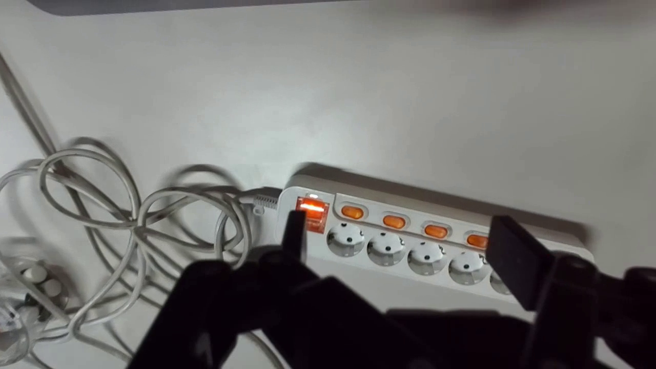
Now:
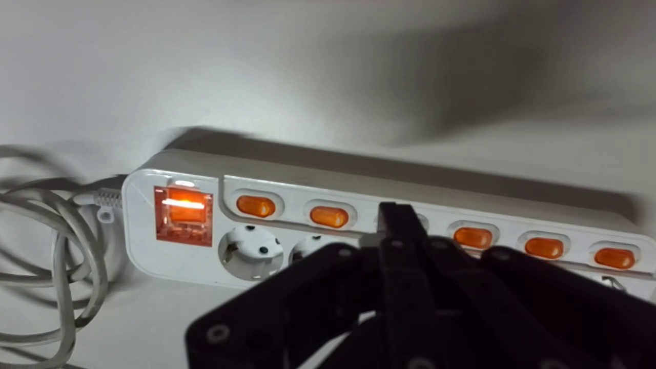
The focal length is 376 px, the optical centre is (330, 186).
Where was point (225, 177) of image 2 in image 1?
[337, 194]
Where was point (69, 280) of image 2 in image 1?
[223, 249]
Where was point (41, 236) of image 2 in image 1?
[210, 221]
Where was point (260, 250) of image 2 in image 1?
[347, 239]
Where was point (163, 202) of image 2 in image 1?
[300, 205]
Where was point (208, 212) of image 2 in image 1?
[324, 214]
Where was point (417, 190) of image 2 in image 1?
[448, 211]
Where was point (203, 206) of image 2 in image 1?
[322, 210]
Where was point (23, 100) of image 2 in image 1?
[220, 140]
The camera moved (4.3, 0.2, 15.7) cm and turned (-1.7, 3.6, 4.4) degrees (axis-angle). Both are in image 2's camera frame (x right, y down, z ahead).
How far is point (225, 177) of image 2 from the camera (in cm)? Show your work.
In image 1: (337, 194)
Lens distortion: small
Without the rotation = (337, 194) rotated by (1.7, -3.6, -4.4) degrees = (314, 183)
Shift in x = 314 - 225 = 89 px
Pixels from centre = 314 - 330 = -16 px
Depth = (focal length * move right - pixels from centre * move ahead) / shift = (376 * 4.3 - (-16) * 15.7) / 89 = (1616.8 - (-251.2)) / 89 = 1868 / 89 = 21.0 cm
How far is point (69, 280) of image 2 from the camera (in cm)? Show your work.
In image 1: (223, 249)
Lens distortion: small
Without the rotation = (223, 249) rotated by (1.7, -3.6, -4.4) degrees = (202, 248)
Shift in x = 202 - 69 = 133 px
Pixels from centre = 202 - 330 = -128 px
Depth = (focal length * move right - pixels from centre * move ahead) / shift = (376 * 4.3 - (-128) * 15.7) / 133 = (1616.8 - (-2009.6)) / 133 = 3626.4 / 133 = 27.3 cm
